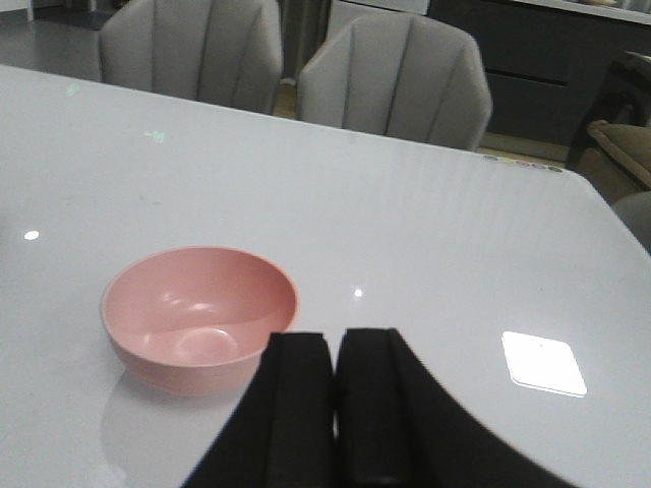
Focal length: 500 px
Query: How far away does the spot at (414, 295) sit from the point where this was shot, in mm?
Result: About 498 mm.
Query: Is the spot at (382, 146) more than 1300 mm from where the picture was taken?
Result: no
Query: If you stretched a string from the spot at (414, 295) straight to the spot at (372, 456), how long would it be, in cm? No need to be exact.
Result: roughly 43 cm
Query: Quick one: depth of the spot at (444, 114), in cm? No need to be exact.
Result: The camera is 124 cm from the spot at (444, 114).
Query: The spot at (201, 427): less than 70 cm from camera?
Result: yes
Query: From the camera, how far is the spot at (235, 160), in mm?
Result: Close to 728 mm.
